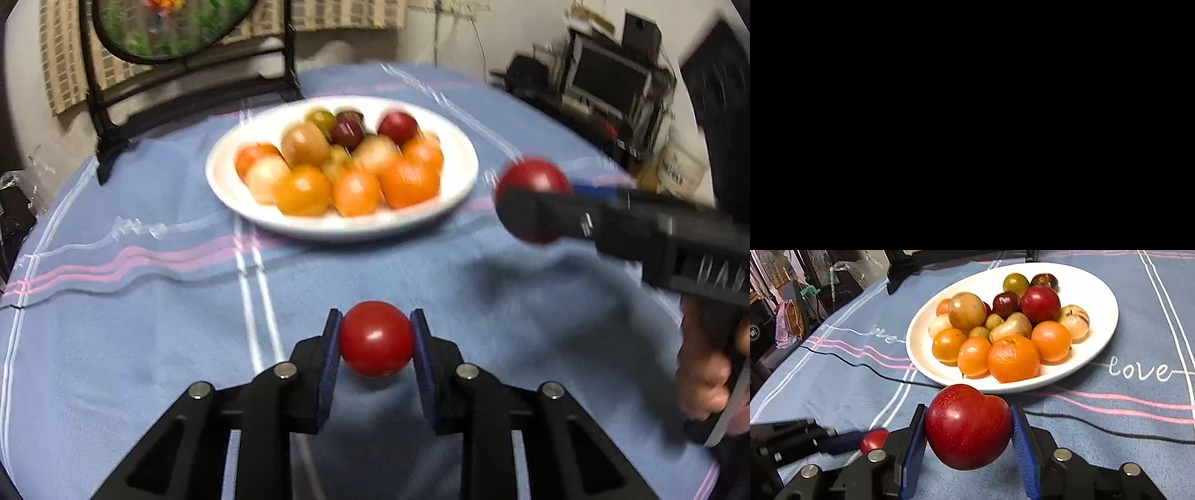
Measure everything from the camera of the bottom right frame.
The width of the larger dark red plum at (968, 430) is 0.041 m.
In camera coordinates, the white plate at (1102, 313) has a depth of 0.233 m.
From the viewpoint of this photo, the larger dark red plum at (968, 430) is 0.096 m away.
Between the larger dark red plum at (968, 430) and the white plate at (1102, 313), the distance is 0.214 m.
